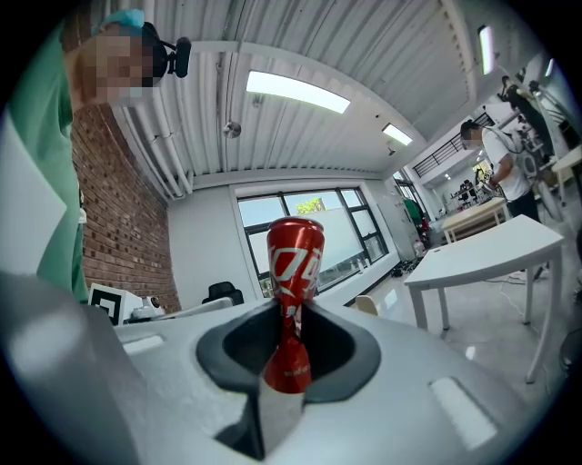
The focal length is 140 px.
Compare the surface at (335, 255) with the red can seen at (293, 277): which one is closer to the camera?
red can seen at (293, 277)
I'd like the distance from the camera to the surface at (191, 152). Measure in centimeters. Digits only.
150
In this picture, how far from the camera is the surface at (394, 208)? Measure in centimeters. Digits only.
303
